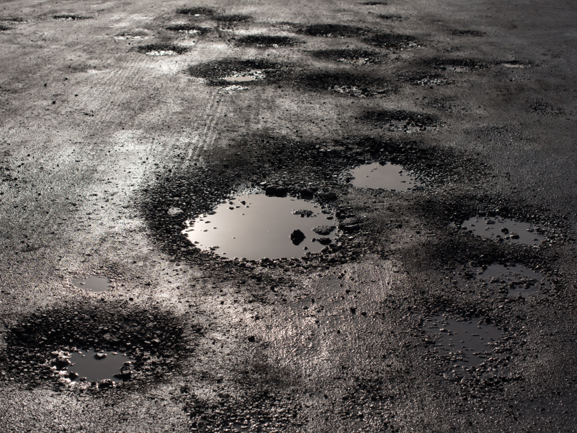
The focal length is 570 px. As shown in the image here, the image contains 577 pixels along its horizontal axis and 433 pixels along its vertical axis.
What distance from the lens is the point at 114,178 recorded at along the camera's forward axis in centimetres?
559

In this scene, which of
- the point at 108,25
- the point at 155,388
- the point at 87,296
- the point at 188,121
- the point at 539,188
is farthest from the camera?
the point at 108,25

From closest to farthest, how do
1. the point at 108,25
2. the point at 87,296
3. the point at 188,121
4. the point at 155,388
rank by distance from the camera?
the point at 155,388 < the point at 87,296 < the point at 188,121 < the point at 108,25

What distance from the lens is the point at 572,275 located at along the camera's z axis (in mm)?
4297

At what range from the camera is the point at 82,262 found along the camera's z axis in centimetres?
436

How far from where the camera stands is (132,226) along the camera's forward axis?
4792mm

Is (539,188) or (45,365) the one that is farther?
(539,188)

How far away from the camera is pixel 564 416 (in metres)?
3.13

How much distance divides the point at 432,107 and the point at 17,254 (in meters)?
5.24

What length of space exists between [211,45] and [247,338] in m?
7.22

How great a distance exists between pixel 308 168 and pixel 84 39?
647 centimetres

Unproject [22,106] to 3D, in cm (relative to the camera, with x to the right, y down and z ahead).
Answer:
(-338, -140, 732)

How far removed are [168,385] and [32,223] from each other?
92.7 inches

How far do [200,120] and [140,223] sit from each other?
7.88ft

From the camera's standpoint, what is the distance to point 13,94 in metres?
7.72

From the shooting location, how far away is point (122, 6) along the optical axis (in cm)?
1276

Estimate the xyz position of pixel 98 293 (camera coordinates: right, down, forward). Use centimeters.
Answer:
(-133, 54, 401)

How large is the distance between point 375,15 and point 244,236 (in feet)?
30.2

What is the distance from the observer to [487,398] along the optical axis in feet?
10.6

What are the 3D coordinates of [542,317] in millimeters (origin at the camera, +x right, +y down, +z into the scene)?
(1739, 694, 3863)

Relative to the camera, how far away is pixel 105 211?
5033 mm

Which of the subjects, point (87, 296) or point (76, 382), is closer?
point (76, 382)
